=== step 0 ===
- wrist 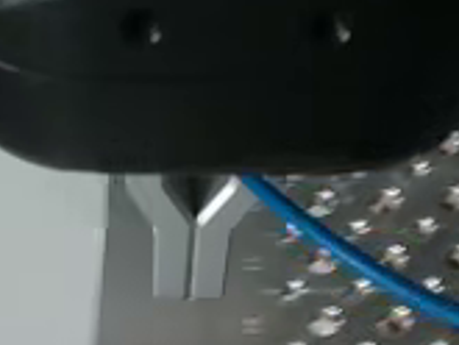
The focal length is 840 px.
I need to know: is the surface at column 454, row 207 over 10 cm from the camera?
yes
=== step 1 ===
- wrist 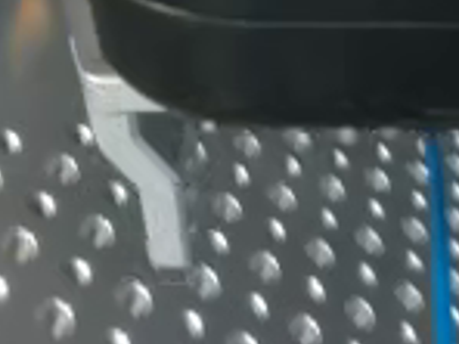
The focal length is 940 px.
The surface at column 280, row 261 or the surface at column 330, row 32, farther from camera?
the surface at column 280, row 261
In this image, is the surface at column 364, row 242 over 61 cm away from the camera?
no
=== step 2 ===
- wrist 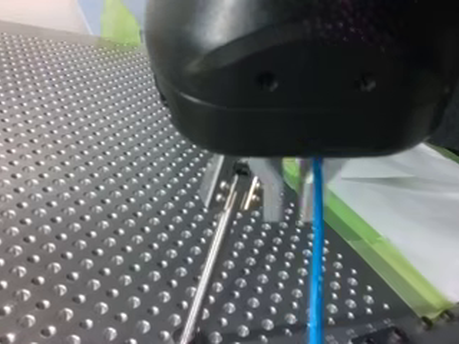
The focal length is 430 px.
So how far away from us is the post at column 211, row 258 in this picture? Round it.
23 cm
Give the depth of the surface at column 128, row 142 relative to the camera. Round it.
47 cm
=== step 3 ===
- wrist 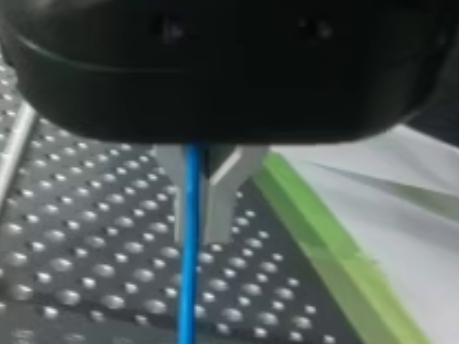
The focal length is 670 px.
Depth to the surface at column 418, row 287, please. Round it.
42 cm
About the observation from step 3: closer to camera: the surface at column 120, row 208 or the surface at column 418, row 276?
the surface at column 120, row 208
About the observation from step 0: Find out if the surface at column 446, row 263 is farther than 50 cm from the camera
no
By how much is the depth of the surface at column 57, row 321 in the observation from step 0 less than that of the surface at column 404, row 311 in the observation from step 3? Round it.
11 cm
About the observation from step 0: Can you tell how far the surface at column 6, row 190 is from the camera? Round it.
29 cm
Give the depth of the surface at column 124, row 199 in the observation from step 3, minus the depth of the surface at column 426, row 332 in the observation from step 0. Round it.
9 cm
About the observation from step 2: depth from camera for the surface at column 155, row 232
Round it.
34 cm
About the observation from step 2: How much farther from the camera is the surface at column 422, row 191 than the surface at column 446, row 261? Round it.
15 cm
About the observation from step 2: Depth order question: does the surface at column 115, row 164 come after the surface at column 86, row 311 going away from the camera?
yes
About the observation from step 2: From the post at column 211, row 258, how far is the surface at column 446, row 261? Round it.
31 cm
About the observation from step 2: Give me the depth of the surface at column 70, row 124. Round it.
47 cm
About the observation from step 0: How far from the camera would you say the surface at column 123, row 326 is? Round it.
26 cm
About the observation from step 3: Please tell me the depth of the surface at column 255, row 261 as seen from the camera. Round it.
35 cm
